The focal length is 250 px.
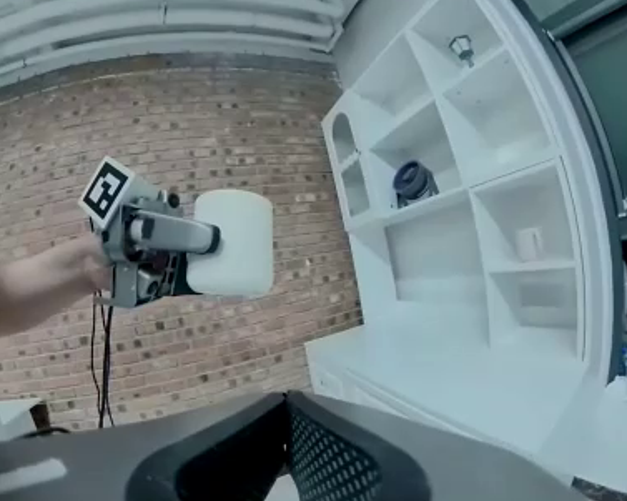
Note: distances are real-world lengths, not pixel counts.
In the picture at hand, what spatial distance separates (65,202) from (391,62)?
1.612 metres

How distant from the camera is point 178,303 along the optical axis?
3.469 ft

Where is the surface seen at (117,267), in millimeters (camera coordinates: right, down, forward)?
(-207, 14, 222)

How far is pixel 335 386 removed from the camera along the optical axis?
0.896m

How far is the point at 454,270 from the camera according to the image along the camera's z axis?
42.36 inches

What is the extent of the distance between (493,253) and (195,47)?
6.130 feet

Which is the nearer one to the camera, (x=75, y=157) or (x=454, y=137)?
(x=454, y=137)

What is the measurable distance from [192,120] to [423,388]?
5.067ft

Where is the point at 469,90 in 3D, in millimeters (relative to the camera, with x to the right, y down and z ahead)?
(518, -530, 706)

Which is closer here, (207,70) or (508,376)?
(508,376)

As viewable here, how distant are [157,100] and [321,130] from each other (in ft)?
3.207

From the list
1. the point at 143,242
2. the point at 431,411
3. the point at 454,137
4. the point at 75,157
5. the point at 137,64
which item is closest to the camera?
the point at 143,242

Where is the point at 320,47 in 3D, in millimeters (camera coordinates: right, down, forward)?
(68, -1353, 1461)

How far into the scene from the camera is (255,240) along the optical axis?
22.1 cm

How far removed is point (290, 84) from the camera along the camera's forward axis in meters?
1.494

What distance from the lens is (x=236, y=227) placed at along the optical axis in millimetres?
211

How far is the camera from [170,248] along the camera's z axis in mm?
197

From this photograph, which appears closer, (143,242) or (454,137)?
(143,242)

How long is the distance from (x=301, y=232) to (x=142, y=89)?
1.222m

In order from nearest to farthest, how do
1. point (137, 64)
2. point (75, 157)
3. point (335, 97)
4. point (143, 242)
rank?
point (143, 242)
point (75, 157)
point (137, 64)
point (335, 97)

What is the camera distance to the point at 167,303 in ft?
3.398

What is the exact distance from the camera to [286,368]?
1.228 metres

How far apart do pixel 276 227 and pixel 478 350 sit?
1043mm
